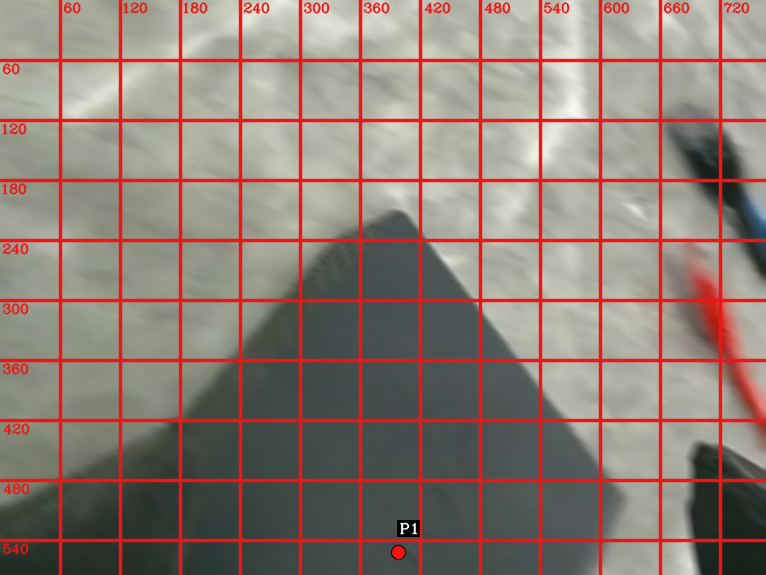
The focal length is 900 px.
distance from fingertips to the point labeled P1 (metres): 0.054
